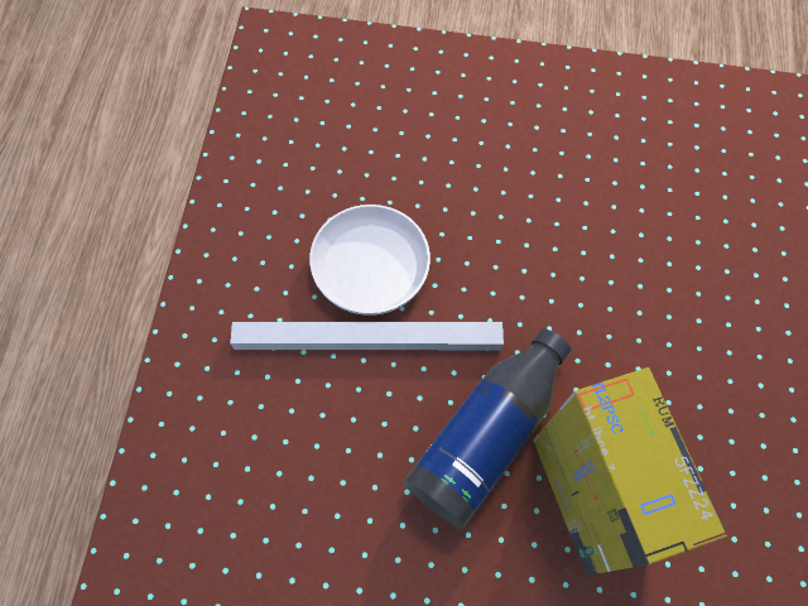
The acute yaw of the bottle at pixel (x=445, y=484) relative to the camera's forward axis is 36°.
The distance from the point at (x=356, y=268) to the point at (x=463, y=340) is 119 mm.
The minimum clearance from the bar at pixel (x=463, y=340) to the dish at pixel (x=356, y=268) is 7 mm.
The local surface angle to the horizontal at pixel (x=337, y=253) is 0°.
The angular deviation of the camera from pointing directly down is 22°.
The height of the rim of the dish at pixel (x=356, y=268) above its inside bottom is 19 mm.
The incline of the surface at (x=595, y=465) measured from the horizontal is 90°.
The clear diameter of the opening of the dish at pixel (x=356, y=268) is 102 mm.
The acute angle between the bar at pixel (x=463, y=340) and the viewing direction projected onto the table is 88°.
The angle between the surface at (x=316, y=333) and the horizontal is 0°.
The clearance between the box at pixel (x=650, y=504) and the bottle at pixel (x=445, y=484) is 4 mm.
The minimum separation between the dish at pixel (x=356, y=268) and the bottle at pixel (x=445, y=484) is 92 mm.
